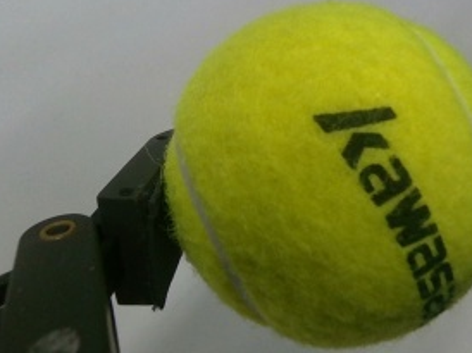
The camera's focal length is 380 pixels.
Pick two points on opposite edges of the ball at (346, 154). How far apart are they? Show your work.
Physical size ≈ 4.7 cm
Opposite edges: (272, 328), (404, 19)
Size in pixels = √((404 − 272)² + (328 − 19)²) = 336 px
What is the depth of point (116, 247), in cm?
7.3
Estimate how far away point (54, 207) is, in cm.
17.1
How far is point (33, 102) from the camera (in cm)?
18.9
